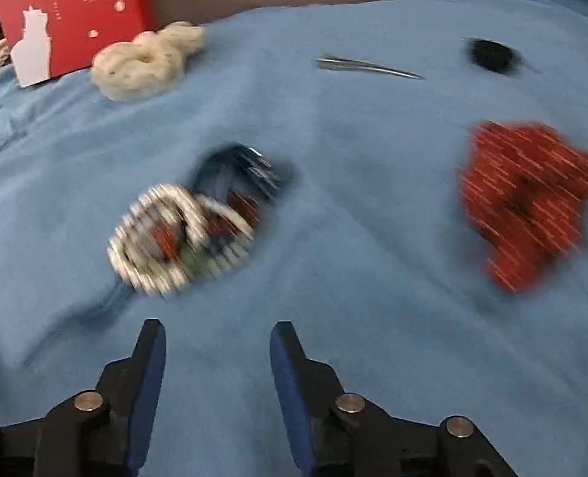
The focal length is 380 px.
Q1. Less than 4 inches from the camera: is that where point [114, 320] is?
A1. No.

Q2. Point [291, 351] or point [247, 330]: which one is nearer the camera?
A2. point [291, 351]

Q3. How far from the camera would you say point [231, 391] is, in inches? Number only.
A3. 6.0

